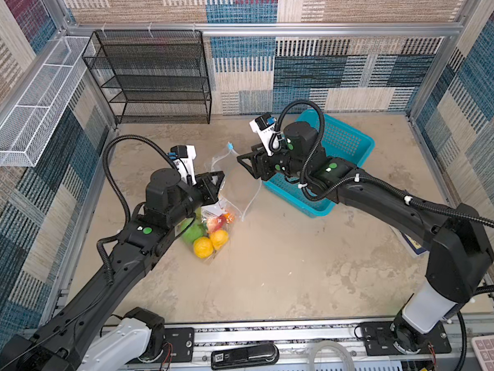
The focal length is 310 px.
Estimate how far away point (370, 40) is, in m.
1.03
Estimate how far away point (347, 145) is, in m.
1.07
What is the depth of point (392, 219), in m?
0.53
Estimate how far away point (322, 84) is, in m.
1.17
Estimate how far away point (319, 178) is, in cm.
61.6
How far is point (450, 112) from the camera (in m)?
1.04
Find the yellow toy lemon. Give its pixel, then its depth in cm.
(220, 238), 87.7 cm
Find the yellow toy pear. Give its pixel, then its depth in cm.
(203, 245), 85.3 cm
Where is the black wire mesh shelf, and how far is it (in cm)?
(150, 76), 112.4 cm
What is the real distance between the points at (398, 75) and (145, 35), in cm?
87.8
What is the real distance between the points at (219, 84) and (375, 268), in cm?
78.1
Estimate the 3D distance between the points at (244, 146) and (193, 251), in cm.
41.7
